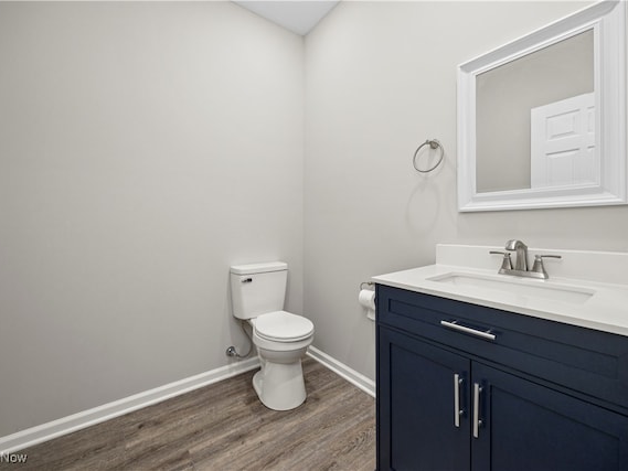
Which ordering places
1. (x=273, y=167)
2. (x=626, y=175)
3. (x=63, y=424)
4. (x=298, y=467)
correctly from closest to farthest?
1. (x=626, y=175)
2. (x=298, y=467)
3. (x=63, y=424)
4. (x=273, y=167)

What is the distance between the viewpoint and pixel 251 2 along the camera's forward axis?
2084mm

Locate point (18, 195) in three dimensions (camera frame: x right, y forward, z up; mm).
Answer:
(-1411, 1449, 190)

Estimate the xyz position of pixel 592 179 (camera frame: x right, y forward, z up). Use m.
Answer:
(1.01, 1.06, 0.20)

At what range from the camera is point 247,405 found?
179cm

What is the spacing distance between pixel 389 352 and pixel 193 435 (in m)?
1.13

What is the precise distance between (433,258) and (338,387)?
3.52ft

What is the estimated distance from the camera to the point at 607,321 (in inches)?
26.8

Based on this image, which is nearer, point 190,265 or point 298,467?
point 298,467

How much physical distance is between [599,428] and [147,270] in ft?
6.64

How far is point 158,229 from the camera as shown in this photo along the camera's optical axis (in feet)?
6.01

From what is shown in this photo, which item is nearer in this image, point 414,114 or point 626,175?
point 626,175

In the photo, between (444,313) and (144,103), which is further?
(144,103)

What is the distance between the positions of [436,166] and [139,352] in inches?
78.7

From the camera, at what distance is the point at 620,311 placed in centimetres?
75

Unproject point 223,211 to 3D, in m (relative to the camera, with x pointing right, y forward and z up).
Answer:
(-0.62, 2.07, 0.17)

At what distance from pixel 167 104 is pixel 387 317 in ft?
5.81

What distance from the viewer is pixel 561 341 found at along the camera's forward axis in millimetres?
745

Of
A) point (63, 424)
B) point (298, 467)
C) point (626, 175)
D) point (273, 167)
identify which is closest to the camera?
point (626, 175)

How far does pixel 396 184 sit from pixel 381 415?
1172 mm

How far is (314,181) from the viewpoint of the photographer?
7.73 feet

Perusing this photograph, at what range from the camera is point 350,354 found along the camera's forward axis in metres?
2.05

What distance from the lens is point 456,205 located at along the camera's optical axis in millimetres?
1459
